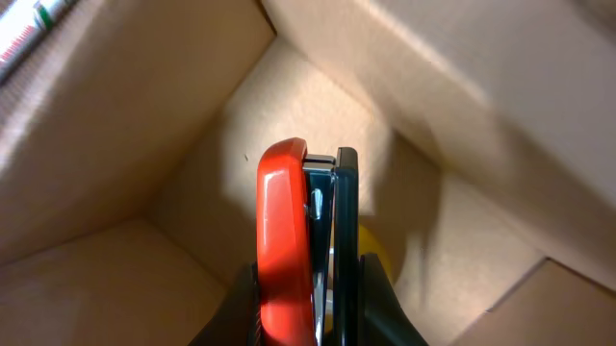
closest between the spot at (42, 177) and the spot at (498, 221) ... The spot at (42, 177).
range to the spot at (380, 278) ... 0.07 m.
the spot at (459, 247) depth from viewpoint ... 0.17 m.
range the spot at (459, 247) to the spot at (167, 317) ... 0.15 m.
the spot at (48, 113) camera depth ... 0.08 m.
straight-line distance the spot at (380, 278) to the spot at (42, 177) ... 0.10 m.
the spot at (167, 317) camera distance ... 0.14 m.
